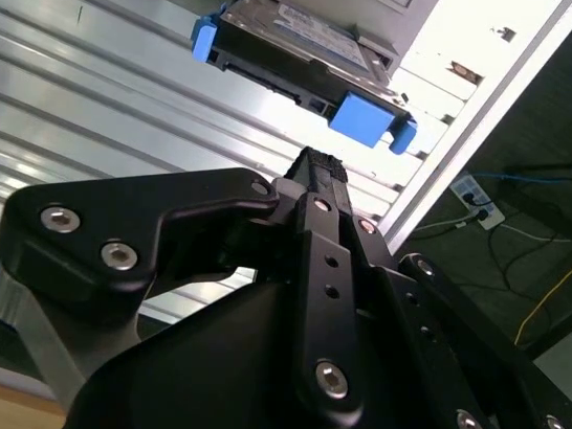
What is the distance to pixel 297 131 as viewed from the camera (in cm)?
37.6

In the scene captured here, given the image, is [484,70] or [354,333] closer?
[354,333]

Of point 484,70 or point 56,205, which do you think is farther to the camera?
point 484,70

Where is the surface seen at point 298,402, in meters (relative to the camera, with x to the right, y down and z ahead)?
(0.002, 0.028, 0.063)

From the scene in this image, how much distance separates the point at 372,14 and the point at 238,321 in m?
0.295

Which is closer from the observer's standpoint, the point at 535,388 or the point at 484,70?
the point at 535,388

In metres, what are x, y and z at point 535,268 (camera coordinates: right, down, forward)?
(0.905, 0.195, 1.489)

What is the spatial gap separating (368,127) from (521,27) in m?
0.212

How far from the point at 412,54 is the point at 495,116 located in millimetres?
96

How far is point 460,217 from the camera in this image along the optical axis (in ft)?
4.537

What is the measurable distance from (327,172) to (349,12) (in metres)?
0.205

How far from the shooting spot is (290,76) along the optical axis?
0.195 metres

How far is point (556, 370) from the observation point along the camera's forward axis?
1.619 metres

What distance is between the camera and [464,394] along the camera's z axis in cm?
7.6

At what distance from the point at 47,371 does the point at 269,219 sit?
0.061 m

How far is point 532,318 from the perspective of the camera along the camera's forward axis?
5.345 feet

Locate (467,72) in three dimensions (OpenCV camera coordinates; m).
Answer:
(0.154, -0.120, 0.342)

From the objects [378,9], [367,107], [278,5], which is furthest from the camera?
[378,9]

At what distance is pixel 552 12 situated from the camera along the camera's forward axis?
310 mm

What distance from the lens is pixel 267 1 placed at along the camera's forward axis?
260 millimetres

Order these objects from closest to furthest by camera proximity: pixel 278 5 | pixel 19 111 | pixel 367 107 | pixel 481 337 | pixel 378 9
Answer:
pixel 481 337 → pixel 367 107 → pixel 278 5 → pixel 378 9 → pixel 19 111

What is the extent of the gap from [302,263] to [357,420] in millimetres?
36

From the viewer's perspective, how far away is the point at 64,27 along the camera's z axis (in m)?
0.335
